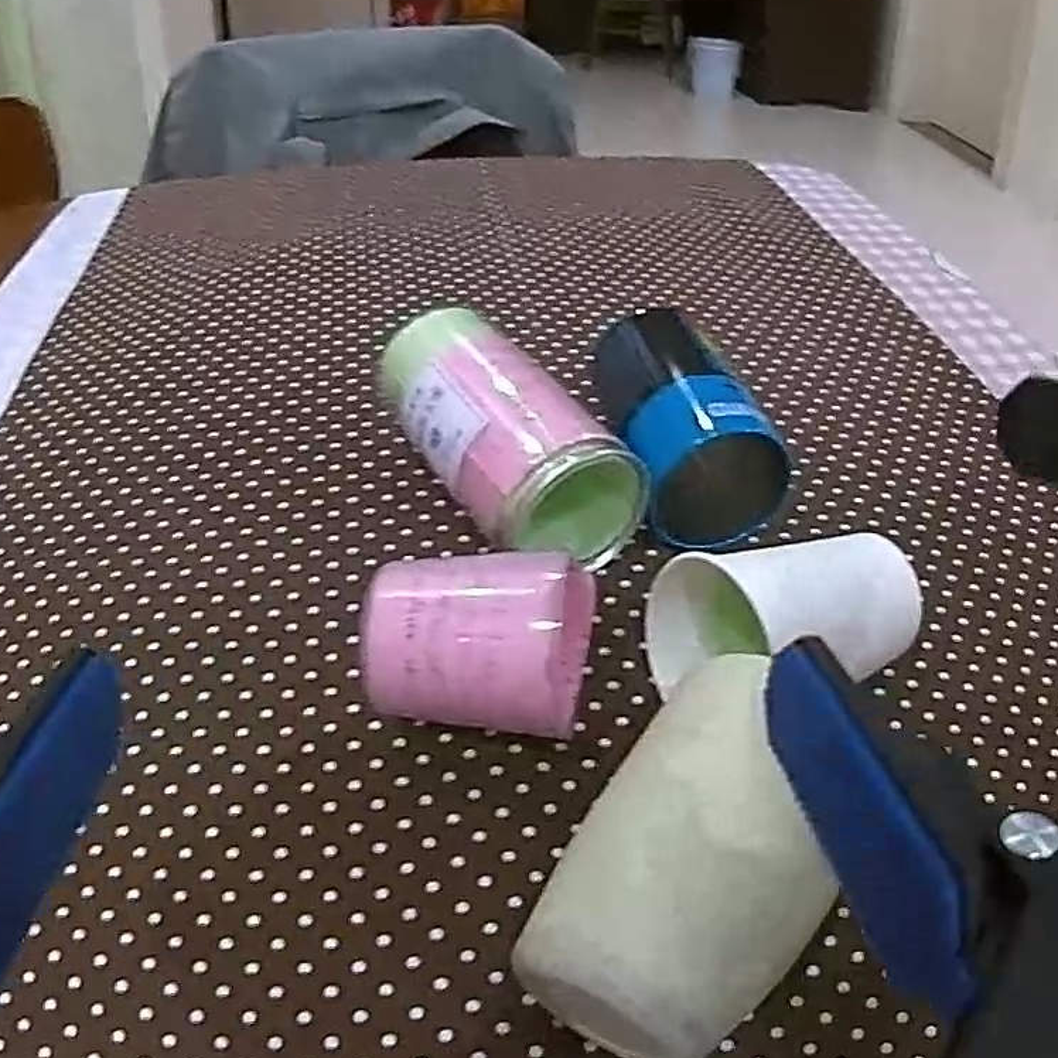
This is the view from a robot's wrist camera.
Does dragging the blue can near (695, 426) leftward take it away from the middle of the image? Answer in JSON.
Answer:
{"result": "no"}
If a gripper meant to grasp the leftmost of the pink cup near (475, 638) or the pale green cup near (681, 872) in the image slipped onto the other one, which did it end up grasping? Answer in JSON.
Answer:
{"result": "the pale green cup"}
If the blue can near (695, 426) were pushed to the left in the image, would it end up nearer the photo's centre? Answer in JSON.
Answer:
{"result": "yes"}
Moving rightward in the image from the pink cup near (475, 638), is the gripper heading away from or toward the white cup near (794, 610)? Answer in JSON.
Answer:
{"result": "toward"}
